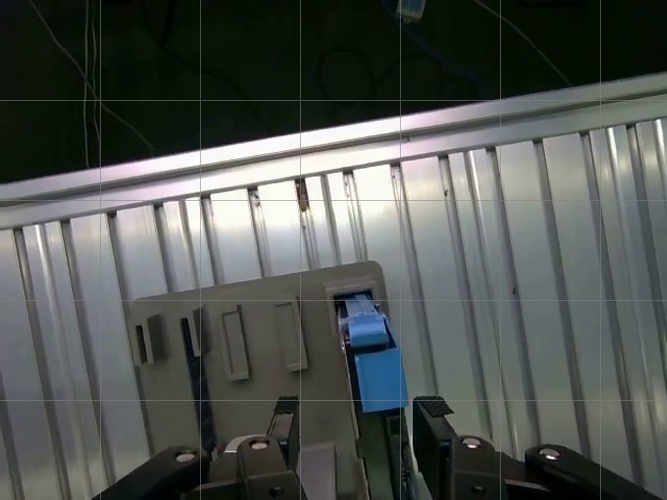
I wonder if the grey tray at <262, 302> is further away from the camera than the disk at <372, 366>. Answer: Yep
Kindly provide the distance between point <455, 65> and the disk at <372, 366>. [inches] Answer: 47.1 inches
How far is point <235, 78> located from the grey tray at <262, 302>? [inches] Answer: 40.4 inches
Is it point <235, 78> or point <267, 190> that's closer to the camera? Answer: Point <267, 190>
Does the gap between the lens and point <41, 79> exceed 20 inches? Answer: Yep
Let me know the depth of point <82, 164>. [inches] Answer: 46.9 inches
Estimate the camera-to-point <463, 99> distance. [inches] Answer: 46.1 inches
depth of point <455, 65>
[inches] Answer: 46.0 inches
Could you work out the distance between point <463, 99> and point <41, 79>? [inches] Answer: 48.0 inches
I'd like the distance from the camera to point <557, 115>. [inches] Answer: 13.4 inches
